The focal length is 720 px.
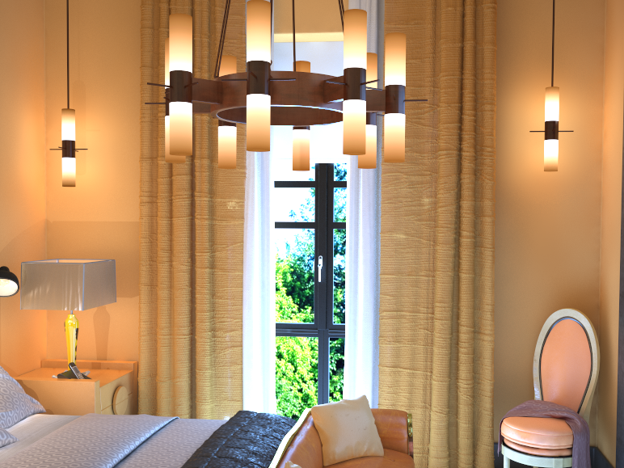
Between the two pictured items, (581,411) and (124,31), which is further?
(124,31)

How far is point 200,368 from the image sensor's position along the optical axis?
490 cm

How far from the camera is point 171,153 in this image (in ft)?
9.15

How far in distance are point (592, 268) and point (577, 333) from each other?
0.49m

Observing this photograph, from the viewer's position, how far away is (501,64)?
15.7 feet

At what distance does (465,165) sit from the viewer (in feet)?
15.2

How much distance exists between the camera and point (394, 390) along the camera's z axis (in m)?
4.79

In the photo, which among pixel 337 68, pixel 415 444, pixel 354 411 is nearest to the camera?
pixel 354 411

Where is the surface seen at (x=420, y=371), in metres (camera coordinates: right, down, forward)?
(0.73, 0.92, 4.76)

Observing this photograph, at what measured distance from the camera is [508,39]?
479 cm

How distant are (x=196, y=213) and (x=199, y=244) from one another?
0.21 metres

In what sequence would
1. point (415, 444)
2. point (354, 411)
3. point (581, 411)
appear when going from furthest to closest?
point (415, 444), point (581, 411), point (354, 411)

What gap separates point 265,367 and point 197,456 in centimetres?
170

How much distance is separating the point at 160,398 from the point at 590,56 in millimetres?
3706

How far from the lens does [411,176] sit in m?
4.74

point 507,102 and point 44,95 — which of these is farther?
point 44,95

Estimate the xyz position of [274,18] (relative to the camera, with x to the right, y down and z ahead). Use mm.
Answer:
(-259, -1496, 5022)

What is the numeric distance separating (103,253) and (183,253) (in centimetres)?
71

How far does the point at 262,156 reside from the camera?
4.96 meters

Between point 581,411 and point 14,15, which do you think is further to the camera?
point 14,15

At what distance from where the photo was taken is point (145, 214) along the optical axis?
16.3ft

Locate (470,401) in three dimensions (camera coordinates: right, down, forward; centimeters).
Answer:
(104, 110, 464)

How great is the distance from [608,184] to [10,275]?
3.79 m
